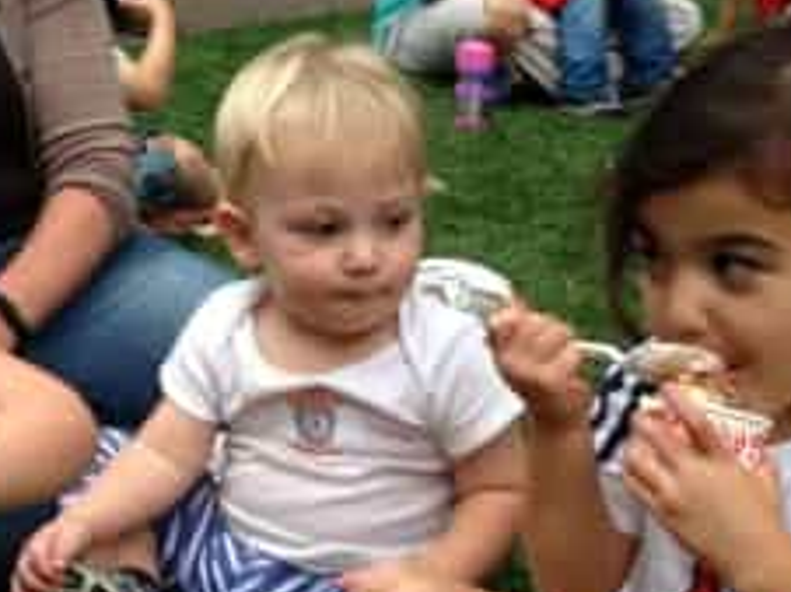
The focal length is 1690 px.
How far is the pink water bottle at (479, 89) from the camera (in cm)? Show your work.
Edges: (476, 37), (476, 129)
Physical size ≈ 26.6 cm
Apparent size = 129 − 37 = 92 px
Depth = focal length × physical size / apparent size = 1690 × 26.6 / 92 = 488.6 cm
